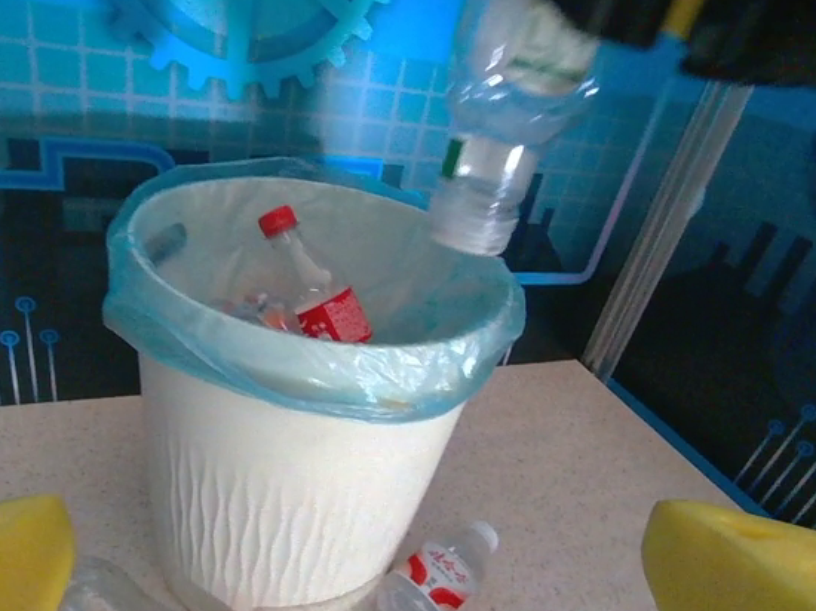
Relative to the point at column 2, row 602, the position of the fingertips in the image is higher.
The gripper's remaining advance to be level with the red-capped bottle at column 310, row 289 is 36.7 cm.
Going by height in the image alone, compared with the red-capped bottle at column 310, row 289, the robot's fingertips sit lower.
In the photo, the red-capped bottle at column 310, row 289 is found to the left of the gripper.
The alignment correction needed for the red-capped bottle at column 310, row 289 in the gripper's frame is 3.8 cm left and 12.3 cm down.
